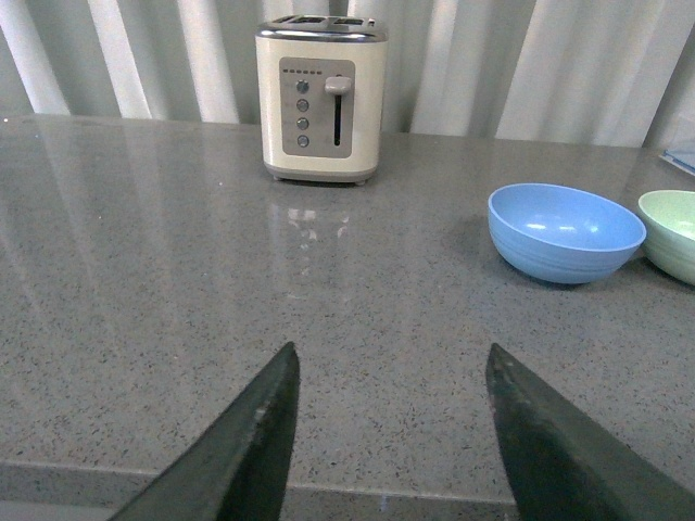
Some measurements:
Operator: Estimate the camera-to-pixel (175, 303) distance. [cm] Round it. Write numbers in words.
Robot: Thirty-five centimetres
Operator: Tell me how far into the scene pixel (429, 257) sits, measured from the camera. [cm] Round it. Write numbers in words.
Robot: Forty-three centimetres
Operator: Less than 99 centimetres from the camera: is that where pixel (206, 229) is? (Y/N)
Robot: Y
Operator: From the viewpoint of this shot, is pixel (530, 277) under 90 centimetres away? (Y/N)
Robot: Y
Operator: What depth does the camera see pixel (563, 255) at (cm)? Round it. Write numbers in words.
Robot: Thirty-five centimetres
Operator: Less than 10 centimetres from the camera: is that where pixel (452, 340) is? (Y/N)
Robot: N
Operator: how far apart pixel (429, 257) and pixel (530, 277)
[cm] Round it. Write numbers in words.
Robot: Nine centimetres
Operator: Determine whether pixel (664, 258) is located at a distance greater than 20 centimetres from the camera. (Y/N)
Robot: Y
